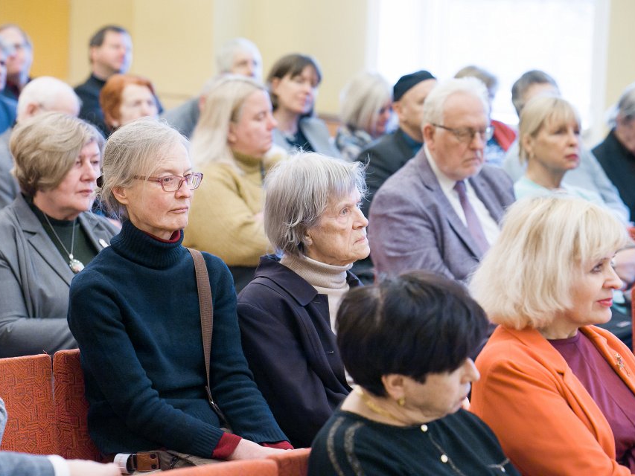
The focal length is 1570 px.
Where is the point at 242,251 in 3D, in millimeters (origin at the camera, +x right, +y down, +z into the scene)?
(-297, 51, 6204)

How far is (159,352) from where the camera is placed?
386 centimetres

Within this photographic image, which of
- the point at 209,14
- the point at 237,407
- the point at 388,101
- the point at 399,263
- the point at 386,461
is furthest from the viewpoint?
the point at 209,14

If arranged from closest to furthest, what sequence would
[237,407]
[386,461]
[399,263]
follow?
[386,461]
[237,407]
[399,263]

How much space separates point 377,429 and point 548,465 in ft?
2.15

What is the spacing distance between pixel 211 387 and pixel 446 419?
914 millimetres

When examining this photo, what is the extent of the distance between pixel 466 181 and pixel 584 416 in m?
2.95

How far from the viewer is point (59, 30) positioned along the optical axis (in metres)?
12.8

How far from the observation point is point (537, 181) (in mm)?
7353

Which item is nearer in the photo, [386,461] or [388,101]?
[386,461]

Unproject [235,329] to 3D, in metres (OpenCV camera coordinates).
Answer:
(-0.21, 0.24, 4.10)

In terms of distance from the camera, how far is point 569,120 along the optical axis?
7333mm

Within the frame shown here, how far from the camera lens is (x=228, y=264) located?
6.26 m

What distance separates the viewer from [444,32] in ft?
48.7

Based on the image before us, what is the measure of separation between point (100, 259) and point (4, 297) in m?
0.94

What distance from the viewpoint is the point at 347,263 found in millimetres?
4588

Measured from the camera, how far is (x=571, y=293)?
3842 mm

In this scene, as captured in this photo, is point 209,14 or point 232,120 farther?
point 209,14

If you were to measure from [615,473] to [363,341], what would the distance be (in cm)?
82

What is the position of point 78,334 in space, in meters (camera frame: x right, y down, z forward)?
(-0.57, 0.23, 3.77)

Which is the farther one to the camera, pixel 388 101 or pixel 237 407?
pixel 388 101

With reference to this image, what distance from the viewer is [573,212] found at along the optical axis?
3859mm

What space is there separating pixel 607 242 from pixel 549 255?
14cm
